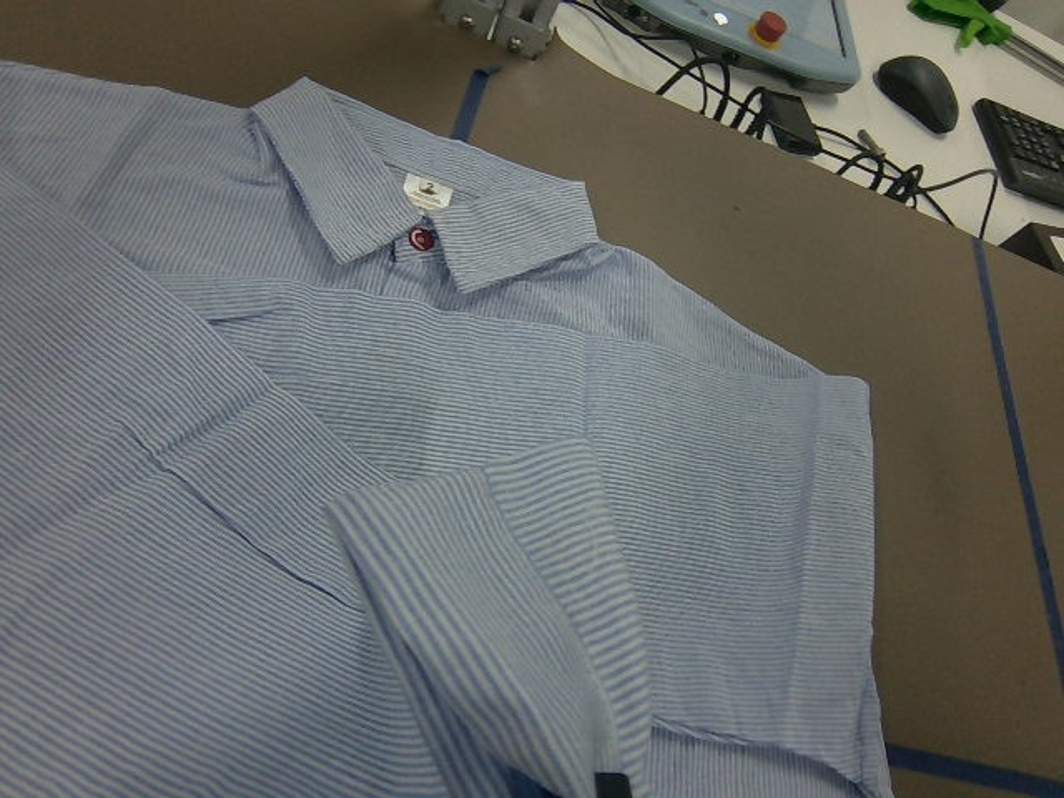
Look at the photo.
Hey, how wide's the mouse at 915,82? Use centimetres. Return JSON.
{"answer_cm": 6.1}
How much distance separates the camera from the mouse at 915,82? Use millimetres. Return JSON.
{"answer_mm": 854}
